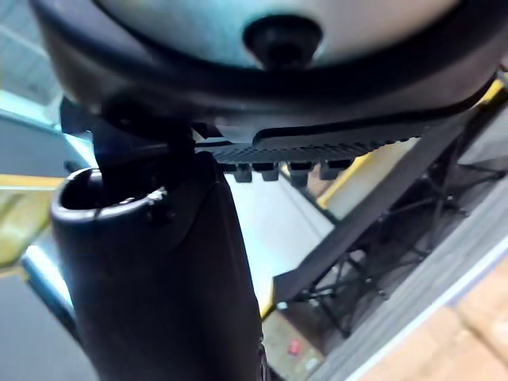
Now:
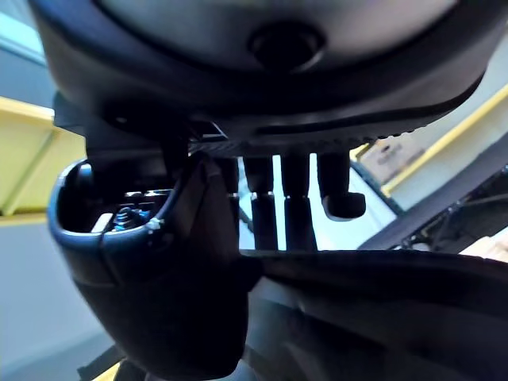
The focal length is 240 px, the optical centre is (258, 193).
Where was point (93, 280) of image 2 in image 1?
on the gripper
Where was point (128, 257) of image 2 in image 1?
on the gripper
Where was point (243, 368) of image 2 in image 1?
out of view
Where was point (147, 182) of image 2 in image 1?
moved
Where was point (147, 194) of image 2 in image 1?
moved
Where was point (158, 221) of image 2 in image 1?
moved
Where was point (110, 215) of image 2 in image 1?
moved
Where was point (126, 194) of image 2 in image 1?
moved
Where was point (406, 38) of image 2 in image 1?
on the gripper
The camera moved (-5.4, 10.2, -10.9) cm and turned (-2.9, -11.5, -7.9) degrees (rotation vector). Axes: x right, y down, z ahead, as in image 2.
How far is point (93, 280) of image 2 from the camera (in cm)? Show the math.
In image 1: it moves with the camera, so can't triangulate
Depth by eye ≈ 5.4 cm
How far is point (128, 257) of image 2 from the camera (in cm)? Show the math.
In image 1: it moves with the camera, so can't triangulate
Depth by eye ≈ 5.1 cm
